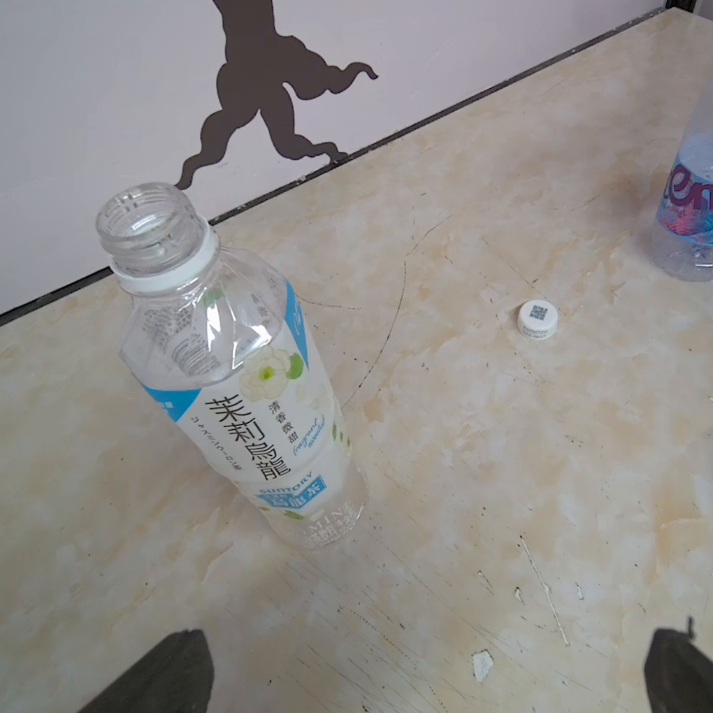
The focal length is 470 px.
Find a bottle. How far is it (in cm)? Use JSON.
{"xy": [221, 356], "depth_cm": 15.2}
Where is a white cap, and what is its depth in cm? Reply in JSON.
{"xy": [538, 316], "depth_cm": 35.9}
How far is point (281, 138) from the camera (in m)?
0.50
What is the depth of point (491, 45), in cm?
57.1
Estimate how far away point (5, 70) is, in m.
0.36
